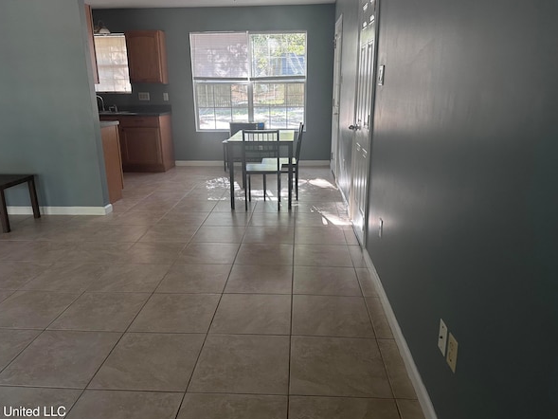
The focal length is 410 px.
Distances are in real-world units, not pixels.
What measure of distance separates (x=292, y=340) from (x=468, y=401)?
1022 millimetres

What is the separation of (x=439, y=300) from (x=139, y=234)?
290 centimetres

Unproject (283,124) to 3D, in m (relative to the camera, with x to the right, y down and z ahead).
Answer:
(0.08, -1.45, 6.95)

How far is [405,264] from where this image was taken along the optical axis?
199 cm

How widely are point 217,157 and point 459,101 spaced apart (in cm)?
601

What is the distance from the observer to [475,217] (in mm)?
1217

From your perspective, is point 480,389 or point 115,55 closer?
point 480,389

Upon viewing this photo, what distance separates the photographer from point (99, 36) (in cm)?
646

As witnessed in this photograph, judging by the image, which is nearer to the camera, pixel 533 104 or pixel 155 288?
pixel 533 104

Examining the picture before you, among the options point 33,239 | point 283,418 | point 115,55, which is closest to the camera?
point 283,418

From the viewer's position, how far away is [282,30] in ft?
21.3

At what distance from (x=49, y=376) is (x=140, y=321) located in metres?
0.53

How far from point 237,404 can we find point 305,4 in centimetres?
613

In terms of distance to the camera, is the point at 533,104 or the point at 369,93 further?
the point at 369,93

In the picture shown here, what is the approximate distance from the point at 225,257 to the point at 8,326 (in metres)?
1.45

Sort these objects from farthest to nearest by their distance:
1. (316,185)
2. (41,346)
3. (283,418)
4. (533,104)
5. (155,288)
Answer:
(316,185) > (155,288) > (41,346) > (283,418) > (533,104)

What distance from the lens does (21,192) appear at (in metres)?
4.29

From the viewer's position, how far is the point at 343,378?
6.10 feet

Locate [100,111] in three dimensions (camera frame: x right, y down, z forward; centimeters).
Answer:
(-299, -165, 682)

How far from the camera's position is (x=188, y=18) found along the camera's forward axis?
6480 millimetres

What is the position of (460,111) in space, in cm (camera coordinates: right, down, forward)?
(59, -32, 133)

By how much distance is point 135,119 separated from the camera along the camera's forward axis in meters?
6.38

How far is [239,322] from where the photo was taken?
230cm
